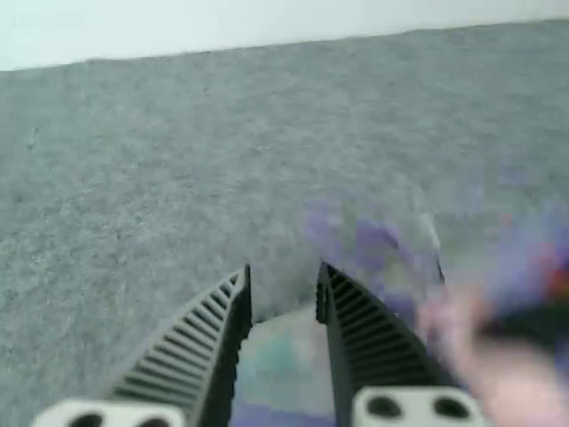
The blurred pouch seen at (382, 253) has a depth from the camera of 320 mm.
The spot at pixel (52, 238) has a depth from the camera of 309 mm.
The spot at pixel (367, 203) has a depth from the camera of 337 mm.
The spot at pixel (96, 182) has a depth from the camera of 332 mm.
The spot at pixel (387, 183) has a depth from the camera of 344 mm.
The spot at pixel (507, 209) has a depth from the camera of 343 mm.
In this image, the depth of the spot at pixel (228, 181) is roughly 337 mm.
